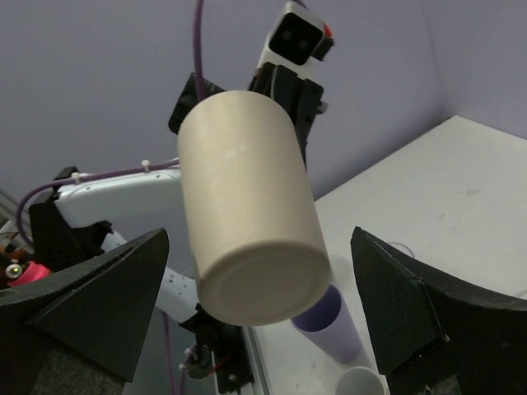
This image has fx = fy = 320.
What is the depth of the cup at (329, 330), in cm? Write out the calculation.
True size: about 6.8 cm
Edges: (315, 344), (349, 314)
Apparent size = sqrt((349 - 315)^2 + (344 - 314)^2) = 45 px
Depth = focal length * true size / apparent size = 320 * 6.8 / 45 = 48.4 cm
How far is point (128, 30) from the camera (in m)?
0.61
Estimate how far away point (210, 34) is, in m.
0.66
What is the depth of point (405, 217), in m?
0.69
